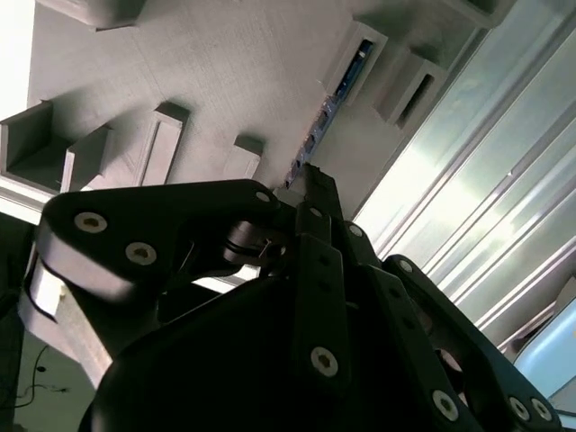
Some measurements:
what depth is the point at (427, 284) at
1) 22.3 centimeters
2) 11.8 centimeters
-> 2)
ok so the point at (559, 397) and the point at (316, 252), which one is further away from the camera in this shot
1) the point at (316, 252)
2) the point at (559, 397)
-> 2)
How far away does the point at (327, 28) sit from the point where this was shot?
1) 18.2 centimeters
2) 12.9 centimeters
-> 1)
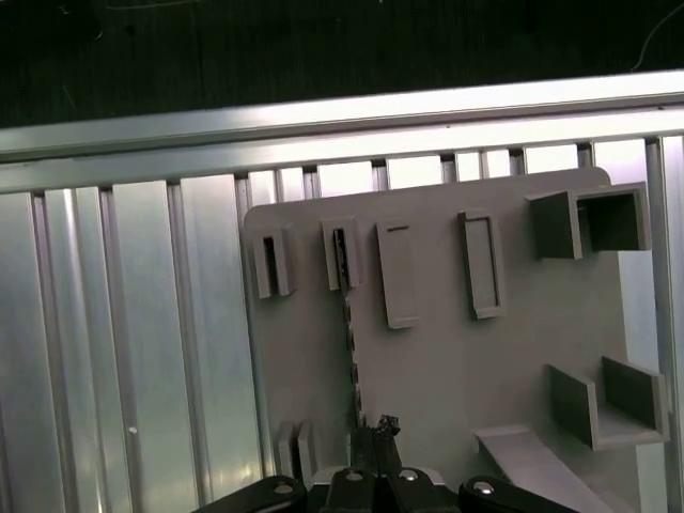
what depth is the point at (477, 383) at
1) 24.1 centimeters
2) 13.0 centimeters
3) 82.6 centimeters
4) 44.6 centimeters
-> 1)
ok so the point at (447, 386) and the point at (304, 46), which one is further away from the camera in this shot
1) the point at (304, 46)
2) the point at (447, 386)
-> 1)
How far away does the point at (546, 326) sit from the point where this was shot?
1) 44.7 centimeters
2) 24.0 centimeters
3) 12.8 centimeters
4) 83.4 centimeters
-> 2)
